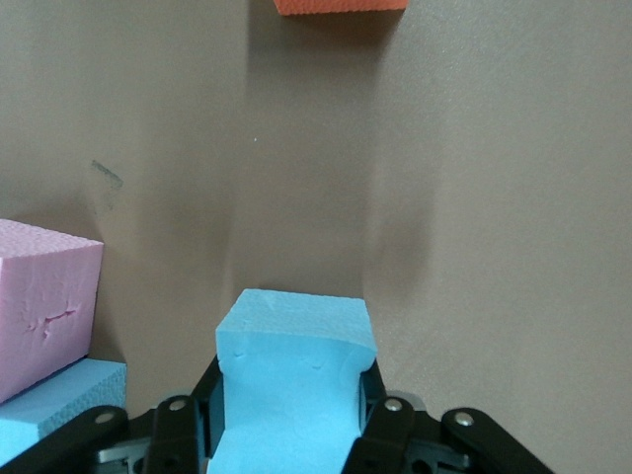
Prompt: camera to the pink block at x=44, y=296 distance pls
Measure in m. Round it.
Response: approximately 0.17 metres

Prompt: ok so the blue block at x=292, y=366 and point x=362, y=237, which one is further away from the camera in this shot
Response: point x=362, y=237

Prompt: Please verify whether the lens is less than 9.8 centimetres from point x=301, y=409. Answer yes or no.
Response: no

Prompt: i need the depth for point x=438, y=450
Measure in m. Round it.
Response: approximately 0.10 metres

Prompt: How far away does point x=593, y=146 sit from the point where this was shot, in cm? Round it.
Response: approximately 17 centimetres

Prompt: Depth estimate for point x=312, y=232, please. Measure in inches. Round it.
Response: approximately 7 inches

